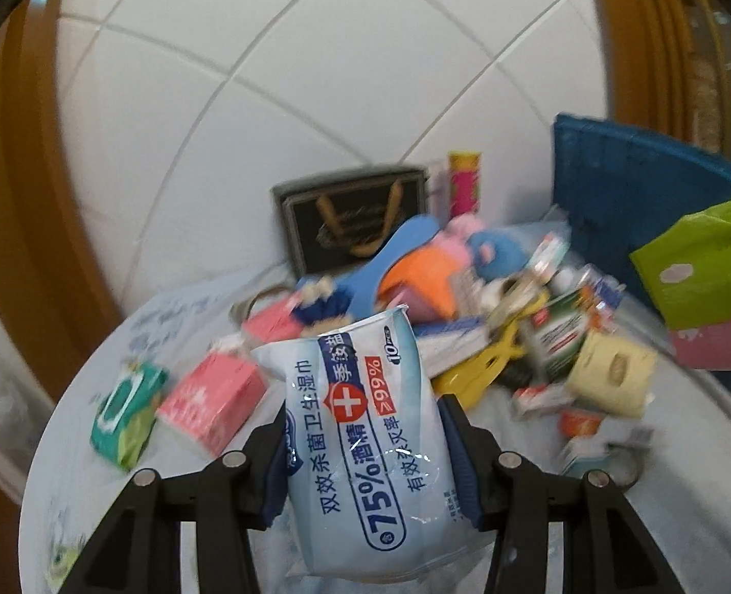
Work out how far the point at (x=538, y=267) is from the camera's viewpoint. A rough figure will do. approximately 43 cm
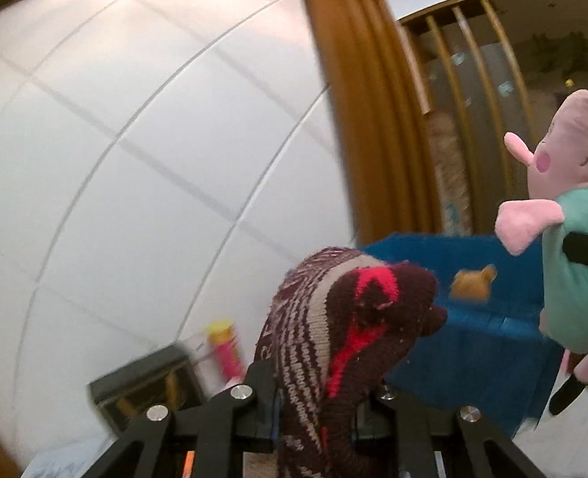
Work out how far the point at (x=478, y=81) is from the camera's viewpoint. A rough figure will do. approximately 117 cm
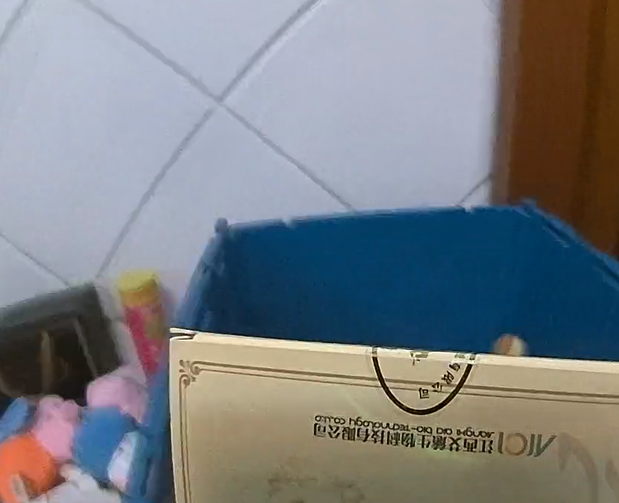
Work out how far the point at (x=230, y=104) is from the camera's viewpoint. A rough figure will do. approximately 72 cm
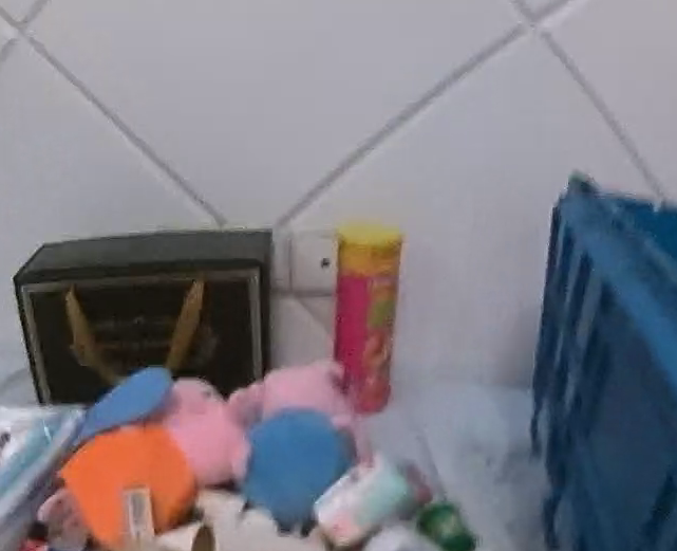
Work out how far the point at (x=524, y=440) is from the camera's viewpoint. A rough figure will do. approximately 68 cm
